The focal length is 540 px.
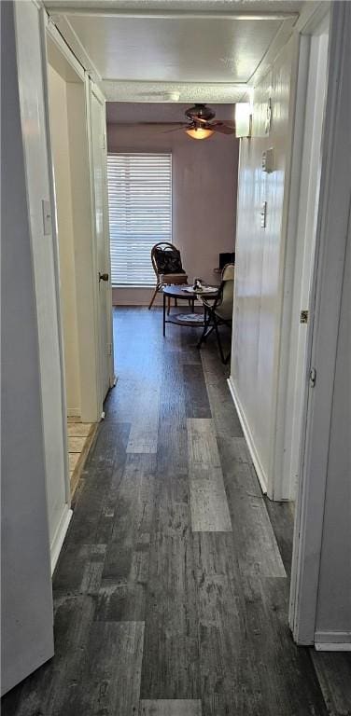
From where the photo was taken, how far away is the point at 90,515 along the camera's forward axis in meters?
2.48

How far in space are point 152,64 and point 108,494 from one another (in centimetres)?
227

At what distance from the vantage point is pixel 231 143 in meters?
7.20

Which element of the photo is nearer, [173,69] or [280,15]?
[280,15]

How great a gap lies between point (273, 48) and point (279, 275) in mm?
1065

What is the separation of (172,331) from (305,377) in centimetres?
462

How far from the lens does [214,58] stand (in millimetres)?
2771

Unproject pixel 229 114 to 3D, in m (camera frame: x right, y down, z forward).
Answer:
(0.66, -2.99, 6.66)

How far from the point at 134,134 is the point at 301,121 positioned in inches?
219

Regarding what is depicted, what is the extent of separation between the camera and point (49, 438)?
2.11m

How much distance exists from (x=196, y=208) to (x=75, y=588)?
6.19 m

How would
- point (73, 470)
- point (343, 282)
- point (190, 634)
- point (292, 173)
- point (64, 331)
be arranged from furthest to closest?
point (64, 331) → point (73, 470) → point (292, 173) → point (190, 634) → point (343, 282)

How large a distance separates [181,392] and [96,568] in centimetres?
214

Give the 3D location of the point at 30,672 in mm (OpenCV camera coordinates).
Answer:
(-434, 942, 1622)

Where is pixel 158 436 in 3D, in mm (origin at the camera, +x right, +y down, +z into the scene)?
(-106, 485, 3334)

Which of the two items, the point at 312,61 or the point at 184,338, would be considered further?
the point at 184,338

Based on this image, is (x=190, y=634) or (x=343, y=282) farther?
(x=190, y=634)

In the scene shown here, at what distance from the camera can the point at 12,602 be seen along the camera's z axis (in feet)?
5.01

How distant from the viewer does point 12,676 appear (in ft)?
5.12

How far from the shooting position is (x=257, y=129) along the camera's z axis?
122 inches

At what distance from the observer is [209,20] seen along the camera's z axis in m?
2.14

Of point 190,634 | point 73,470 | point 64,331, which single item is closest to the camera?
point 190,634

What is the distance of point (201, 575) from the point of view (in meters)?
2.07
